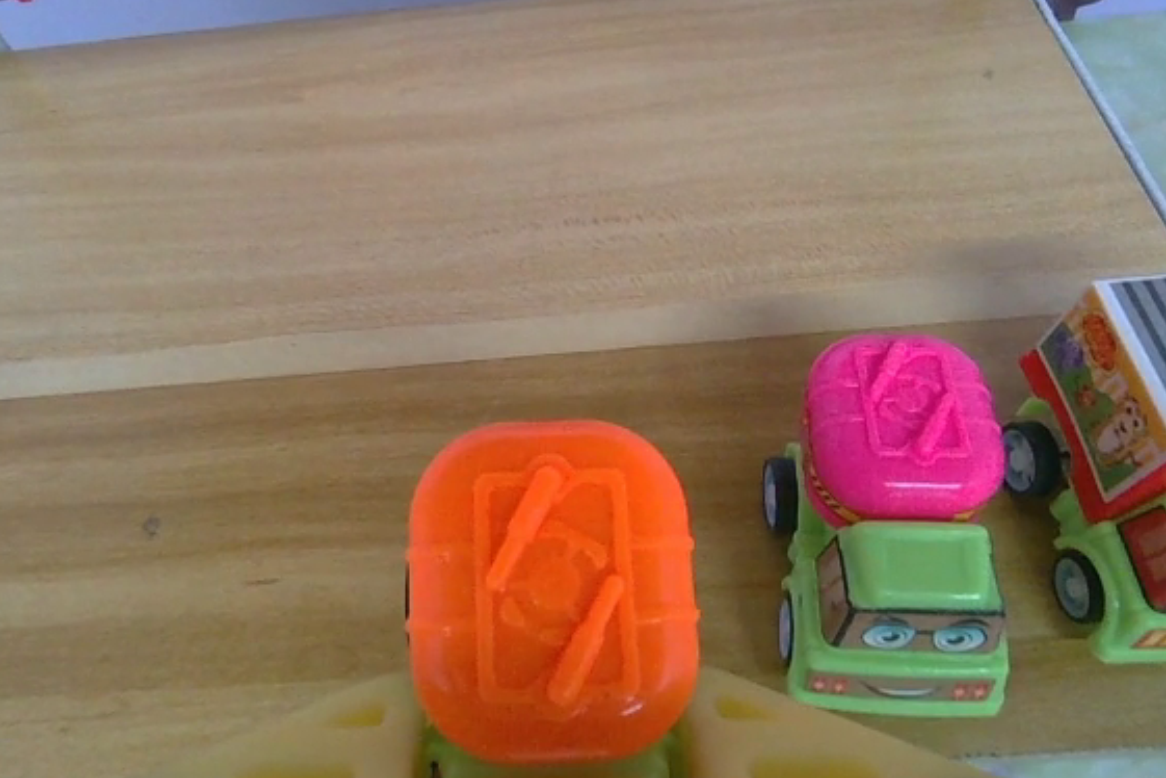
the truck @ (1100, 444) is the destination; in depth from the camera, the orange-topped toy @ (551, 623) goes farther
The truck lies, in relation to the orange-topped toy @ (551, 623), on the right side of it in the image.
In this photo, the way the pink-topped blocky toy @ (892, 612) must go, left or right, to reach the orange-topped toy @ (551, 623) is left.
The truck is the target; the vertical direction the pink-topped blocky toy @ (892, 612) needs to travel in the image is up.
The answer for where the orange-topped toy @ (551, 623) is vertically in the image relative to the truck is down.
